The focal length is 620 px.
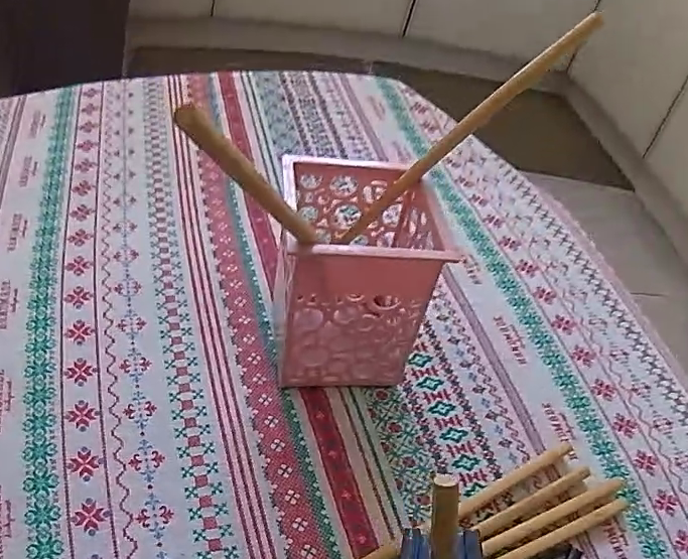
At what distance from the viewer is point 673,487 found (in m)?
0.323

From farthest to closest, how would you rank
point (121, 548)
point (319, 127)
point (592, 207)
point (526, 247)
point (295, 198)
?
point (592, 207), point (319, 127), point (526, 247), point (295, 198), point (121, 548)

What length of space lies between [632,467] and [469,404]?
10.8cm

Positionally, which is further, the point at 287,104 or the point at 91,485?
the point at 287,104

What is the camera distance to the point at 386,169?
318mm

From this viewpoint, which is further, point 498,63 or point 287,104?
point 498,63

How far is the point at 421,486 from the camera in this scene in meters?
0.300

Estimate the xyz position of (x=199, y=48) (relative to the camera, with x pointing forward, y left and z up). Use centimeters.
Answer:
(122.6, 31.1, 49.0)

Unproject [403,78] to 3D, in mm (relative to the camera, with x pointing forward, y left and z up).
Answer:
(1285, -114, 436)

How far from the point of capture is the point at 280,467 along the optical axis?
0.297 meters

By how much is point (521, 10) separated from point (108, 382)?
1.230 metres

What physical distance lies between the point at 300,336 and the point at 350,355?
29 mm

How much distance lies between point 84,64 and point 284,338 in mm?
857

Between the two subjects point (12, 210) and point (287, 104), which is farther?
point (287, 104)

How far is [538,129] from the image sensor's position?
125.7 cm

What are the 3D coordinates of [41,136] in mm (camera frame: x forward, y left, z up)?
(473, 256, 129)

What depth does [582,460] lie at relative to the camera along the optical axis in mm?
329

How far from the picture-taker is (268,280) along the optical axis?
1.287ft

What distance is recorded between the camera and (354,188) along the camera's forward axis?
1.049 ft

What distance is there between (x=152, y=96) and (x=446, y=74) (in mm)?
958

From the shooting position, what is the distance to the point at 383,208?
313 millimetres

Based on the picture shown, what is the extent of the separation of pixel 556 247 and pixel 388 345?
23.5 cm

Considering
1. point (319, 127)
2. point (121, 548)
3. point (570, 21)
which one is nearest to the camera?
point (121, 548)
